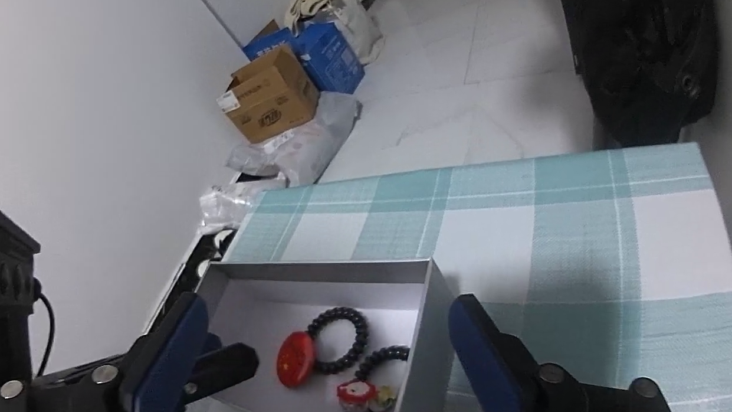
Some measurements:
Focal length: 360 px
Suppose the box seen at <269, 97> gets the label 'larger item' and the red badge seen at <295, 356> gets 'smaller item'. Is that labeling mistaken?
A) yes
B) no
B) no

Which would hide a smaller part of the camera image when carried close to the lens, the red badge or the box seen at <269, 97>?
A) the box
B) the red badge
B) the red badge

